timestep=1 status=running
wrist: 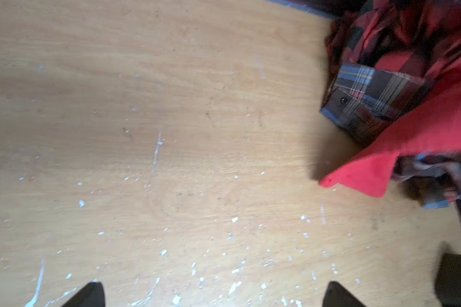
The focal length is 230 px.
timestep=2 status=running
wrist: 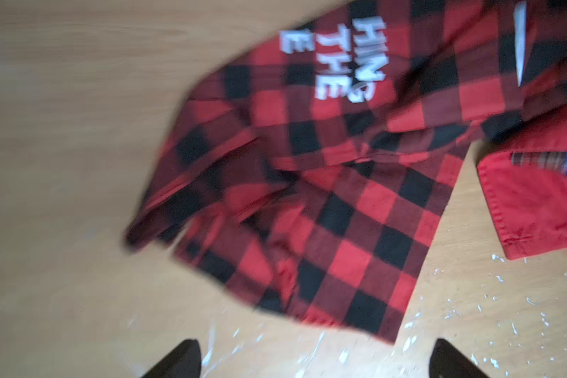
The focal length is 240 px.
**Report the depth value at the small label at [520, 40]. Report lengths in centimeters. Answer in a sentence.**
From the viewpoint of this photo, the small label at [520, 40] is 24 cm away.

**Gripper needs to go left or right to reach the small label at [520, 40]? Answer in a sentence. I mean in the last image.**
The small label at [520, 40] lies to the gripper's right.

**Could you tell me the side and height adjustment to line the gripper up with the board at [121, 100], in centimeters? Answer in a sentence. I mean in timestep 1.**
The alignment correction needed for the board at [121, 100] in the tool frame is 11 cm left and 2 cm up.

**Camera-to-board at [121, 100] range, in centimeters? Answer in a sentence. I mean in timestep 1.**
Measured from the camera, the board at [121, 100] is 30 cm away.

